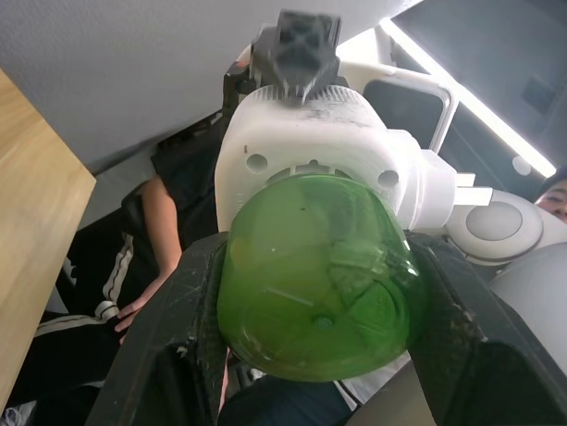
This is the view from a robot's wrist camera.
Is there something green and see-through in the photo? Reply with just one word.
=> Yes
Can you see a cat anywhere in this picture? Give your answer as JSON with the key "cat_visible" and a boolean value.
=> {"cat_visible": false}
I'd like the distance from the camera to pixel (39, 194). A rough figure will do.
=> I'd say 435 mm.
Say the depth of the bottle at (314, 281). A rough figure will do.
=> Close to 67 mm.
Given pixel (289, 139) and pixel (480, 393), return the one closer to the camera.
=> pixel (480, 393)
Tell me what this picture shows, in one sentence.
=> A translucent green container with a white top is held between dark gripper jaws, with people in dark clothes, a wooden surface and a bright strip light in the background.
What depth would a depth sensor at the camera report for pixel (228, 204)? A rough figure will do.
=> Roughly 102 mm from the viewpoint.
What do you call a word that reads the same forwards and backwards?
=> A palindrome
